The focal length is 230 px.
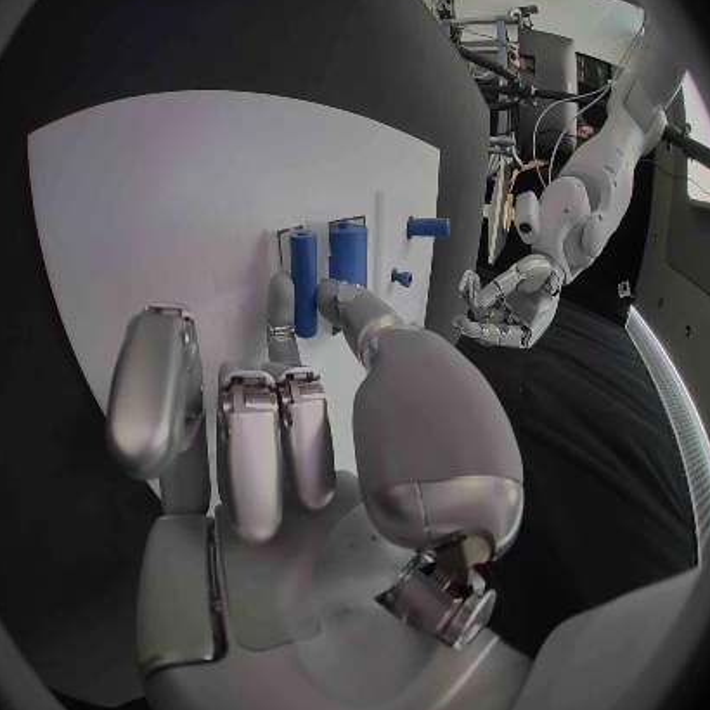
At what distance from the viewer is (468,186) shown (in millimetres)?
418

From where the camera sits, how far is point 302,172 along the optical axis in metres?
0.126

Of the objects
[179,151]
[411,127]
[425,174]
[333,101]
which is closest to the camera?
[179,151]

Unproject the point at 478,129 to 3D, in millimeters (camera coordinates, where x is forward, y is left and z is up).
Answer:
(404, -303, 416)

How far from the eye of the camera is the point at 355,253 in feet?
0.473

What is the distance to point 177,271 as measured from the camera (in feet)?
0.292

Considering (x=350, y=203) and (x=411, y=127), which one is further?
(x=411, y=127)

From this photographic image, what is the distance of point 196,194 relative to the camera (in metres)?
0.085

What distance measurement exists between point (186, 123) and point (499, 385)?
1243 millimetres

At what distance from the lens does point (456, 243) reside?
431mm

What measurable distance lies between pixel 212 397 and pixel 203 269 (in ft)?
0.204

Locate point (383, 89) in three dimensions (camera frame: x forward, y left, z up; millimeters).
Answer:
(159, -32, 195)

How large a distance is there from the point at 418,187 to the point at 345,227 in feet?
0.503

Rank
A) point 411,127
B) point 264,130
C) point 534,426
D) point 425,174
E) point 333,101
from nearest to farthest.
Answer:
1. point 264,130
2. point 333,101
3. point 411,127
4. point 425,174
5. point 534,426

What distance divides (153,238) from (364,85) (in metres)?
0.184

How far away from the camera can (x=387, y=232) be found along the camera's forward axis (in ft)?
0.689

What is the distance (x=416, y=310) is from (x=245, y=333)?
0.255 m

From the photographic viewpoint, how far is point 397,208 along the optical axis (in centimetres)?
21.4

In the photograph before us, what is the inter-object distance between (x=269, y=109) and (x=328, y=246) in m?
0.086

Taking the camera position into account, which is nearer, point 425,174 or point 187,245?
point 187,245

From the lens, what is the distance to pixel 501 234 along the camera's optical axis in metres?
1.395

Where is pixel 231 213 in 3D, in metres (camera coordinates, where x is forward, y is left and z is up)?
(0.102, 0.064, 0.059)
